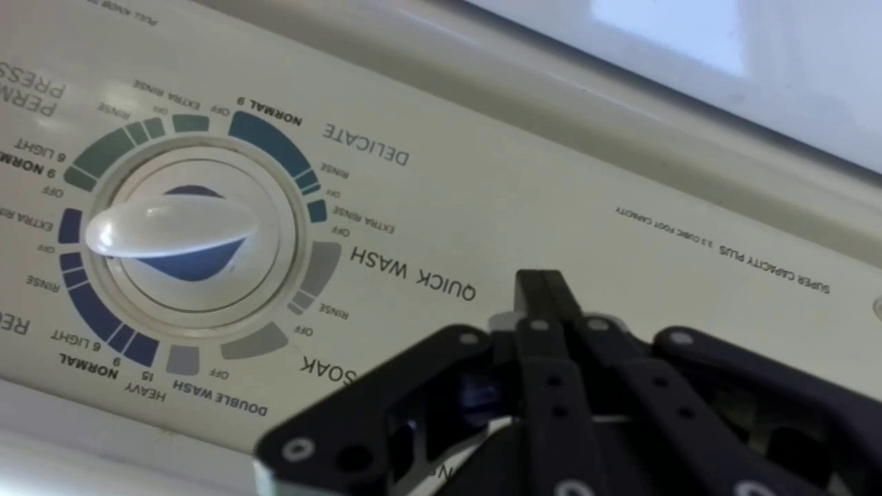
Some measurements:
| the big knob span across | 1.8 centimeters. |
